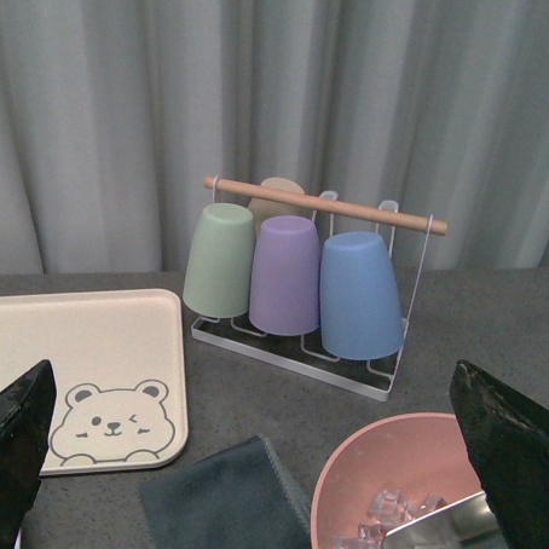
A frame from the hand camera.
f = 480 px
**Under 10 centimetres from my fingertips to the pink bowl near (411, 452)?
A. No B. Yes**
A.

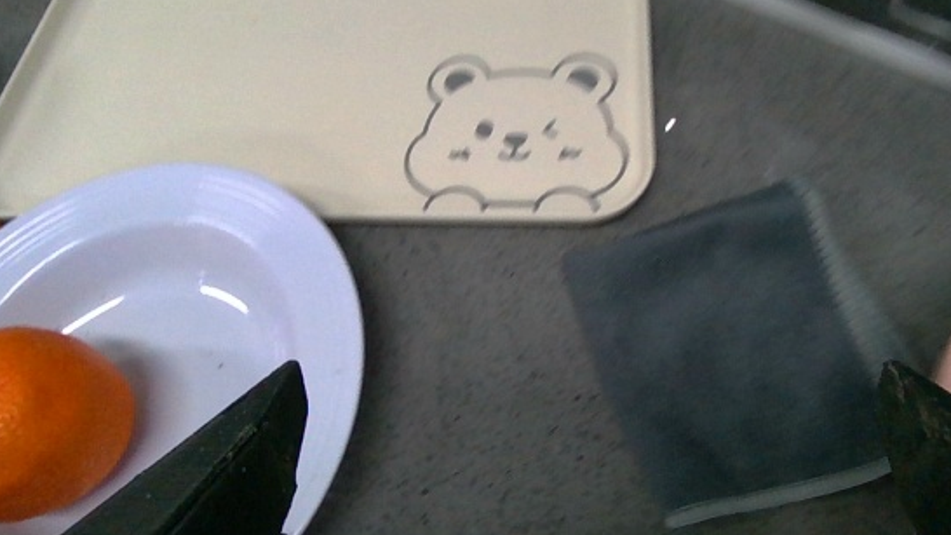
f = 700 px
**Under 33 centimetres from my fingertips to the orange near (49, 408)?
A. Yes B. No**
A.

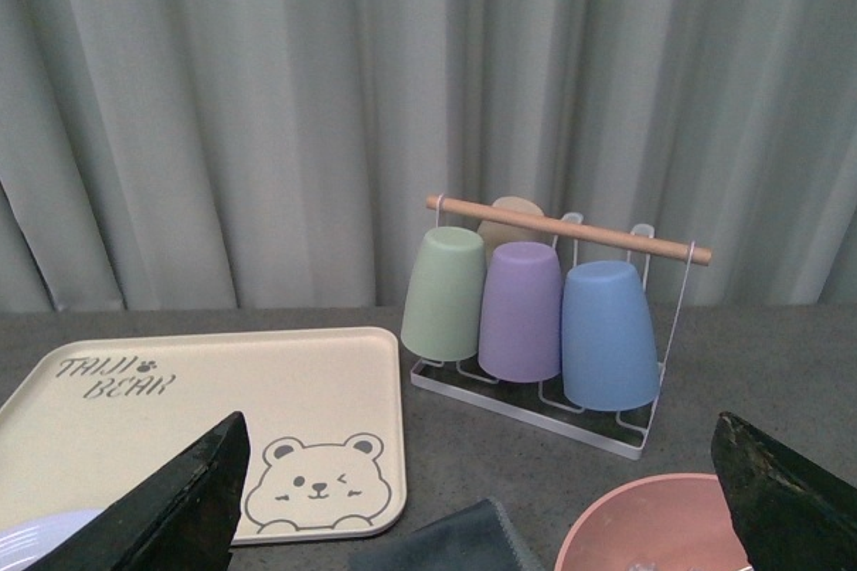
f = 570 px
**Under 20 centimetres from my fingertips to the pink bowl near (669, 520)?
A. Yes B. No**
B.

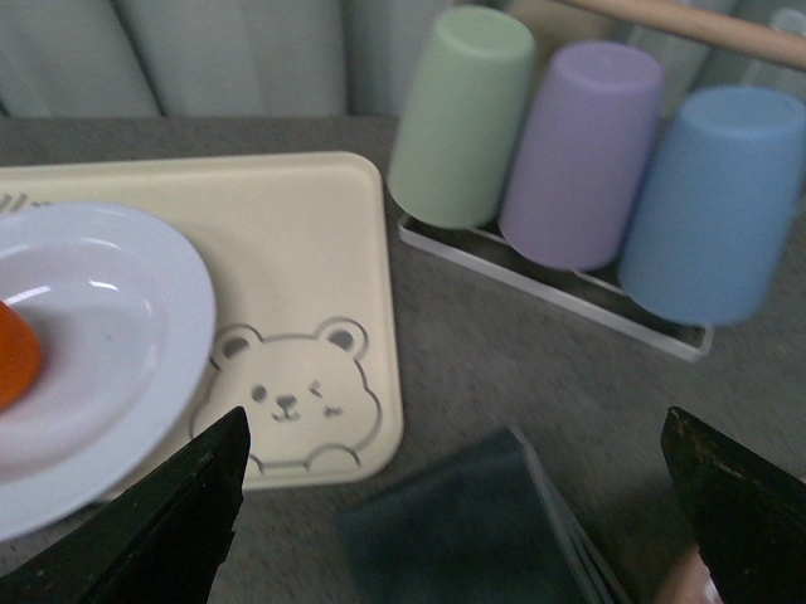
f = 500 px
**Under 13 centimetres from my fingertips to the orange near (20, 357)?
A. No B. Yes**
A.

